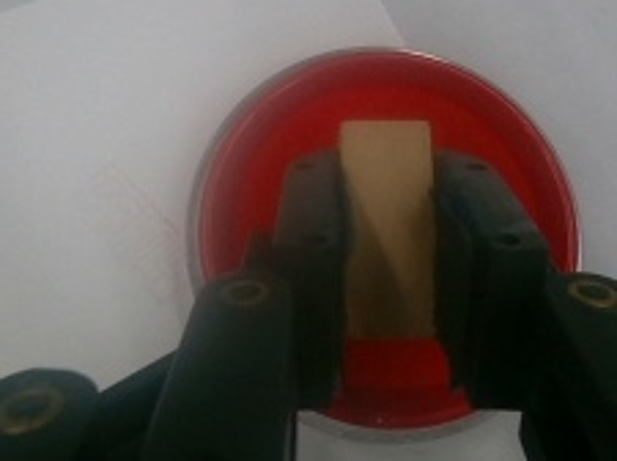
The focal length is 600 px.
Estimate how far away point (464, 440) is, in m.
0.122
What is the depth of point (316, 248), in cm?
7.7
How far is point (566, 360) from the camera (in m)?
0.064
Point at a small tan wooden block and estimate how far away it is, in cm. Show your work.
Pixel: (388, 157)
Edge pixels: (385, 123), (393, 337)
Apparent span = sqrt((393 - 385)**2 + (337 - 123)**2) = 214 px
Real span ~ 3.4 cm
Depth = focal length * real span / apparent span = 600 * 3.4 / 214 = 9.5 cm
